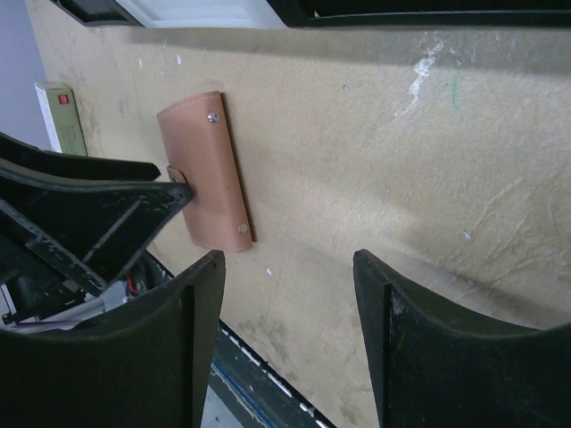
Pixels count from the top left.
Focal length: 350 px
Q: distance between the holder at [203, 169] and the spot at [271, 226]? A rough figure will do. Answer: ~6cm
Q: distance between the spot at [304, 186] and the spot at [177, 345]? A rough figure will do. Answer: ~12cm
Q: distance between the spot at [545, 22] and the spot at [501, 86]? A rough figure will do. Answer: ~3cm
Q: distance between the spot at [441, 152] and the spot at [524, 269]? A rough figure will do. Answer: ~5cm
